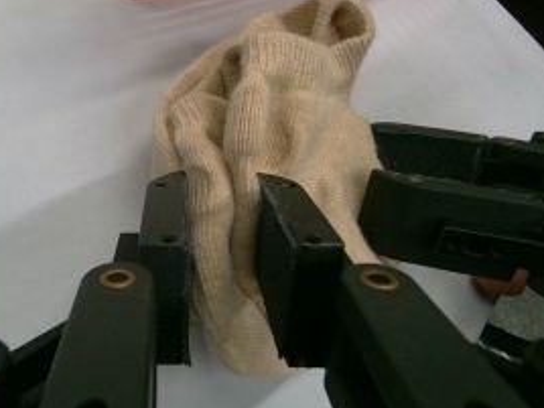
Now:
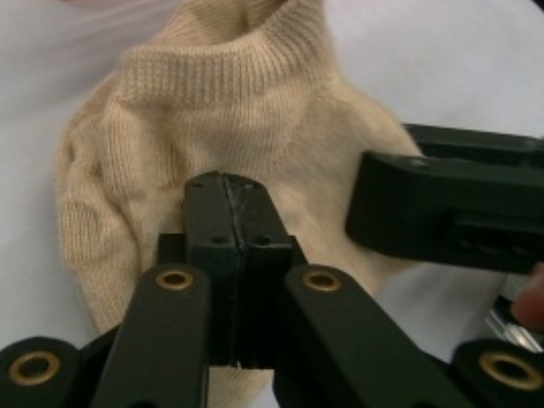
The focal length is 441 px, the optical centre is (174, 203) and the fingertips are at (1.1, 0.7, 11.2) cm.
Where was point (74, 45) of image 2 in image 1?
[141, 38]
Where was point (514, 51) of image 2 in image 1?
[513, 75]
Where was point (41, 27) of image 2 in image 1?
[114, 20]
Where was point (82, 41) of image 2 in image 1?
[148, 35]
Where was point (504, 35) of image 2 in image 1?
[504, 60]
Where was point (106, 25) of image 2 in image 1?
[168, 22]
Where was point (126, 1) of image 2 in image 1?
[184, 3]
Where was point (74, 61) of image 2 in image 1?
[143, 52]
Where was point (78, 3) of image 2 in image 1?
[144, 1]
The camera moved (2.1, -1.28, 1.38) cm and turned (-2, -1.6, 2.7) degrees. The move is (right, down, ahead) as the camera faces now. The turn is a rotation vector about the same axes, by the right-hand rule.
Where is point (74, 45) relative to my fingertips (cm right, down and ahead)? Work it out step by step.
Match in image 1: (141, 38)
Lens distortion: small
With the camera's turn undone = (141, 38) rotated by (2, 1.6, -2.7) degrees = (145, 22)
Disparity in x = 145 − 74 = 71 px
Pixels from centre = 145 − 174 = -29 px
Depth = (focal length × move right − pixels from centre × move ahead) / disparity = (441 × 2.1 − (-29) × 1.38) / 71 = (926.1 − (-40.02)) / 71 = 966.12 / 71 = 13.6 cm
Right of the camera = (x − centre x) × depth / focal length = (74 − 174) × 13.6 / 441 = -3.1 cm
Down from the camera = (y − centre y) × depth / focal length = (45 − 203) × 13.6 / 441 = -4.9 cm
Offset = (right, down, depth) − fingertips = (-3.1, -4.9, 13.6) − (1.1, 0.7, 11.2) = (-4.2, -5.6, 2.4) cm
Between the fingers? no
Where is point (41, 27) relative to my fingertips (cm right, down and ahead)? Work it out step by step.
Match in image 1: (114, 20)
Lens distortion: small
With the camera's turn undone = (114, 20) rotated by (2, 1.6, -2.7) degrees = (117, 5)
Disparity in x = 117 − 41 = 76 px
Pixels from centre = 117 − 174 = -57 px
Depth = (focal length × move right − pixels from centre × move ahead) / disparity = (441 × 2.1 − (-57) × 1.38) / 76 = (926.1 − (-78.66)) / 76 = 1004.76 / 76 = 13.2 cm
Right of the camera = (x − centre x) × depth / focal length = (41 − 174) × 13.2 / 441 = -4.0 cm
Down from the camera = (y − centre y) × depth / focal length = (27 − 203) × 13.2 / 441 = -5.3 cm
Offset = (right, down, depth) − fingertips = (-4.0, -5.3, 13.2) − (1.1, 0.7, 11.2) = (-5.1, -6.0, 2.0) cm
Between the fingers? no
